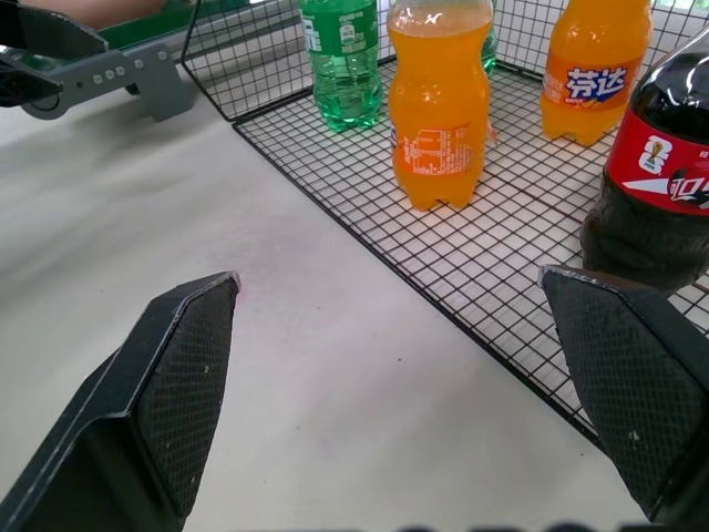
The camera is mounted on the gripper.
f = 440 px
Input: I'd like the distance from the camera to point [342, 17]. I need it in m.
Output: Roughly 0.348 m from the viewpoint.
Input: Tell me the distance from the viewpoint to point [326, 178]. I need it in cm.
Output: Its depth is about 35.9 cm.
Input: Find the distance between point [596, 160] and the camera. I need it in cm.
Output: About 33.2 cm.
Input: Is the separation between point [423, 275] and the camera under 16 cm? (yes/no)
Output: No.
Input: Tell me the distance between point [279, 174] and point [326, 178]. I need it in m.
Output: Around 0.043 m, point to point.
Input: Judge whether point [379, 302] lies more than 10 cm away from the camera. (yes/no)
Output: Yes.
